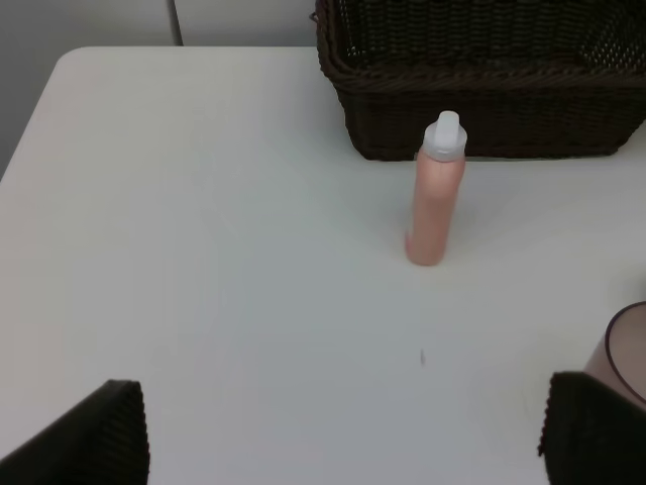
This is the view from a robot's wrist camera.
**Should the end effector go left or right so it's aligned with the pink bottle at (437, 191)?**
Right

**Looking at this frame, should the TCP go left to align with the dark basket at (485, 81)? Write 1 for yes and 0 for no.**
0

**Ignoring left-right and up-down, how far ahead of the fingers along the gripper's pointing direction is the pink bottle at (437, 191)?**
11 inches

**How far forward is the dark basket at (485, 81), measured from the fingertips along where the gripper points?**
14 inches

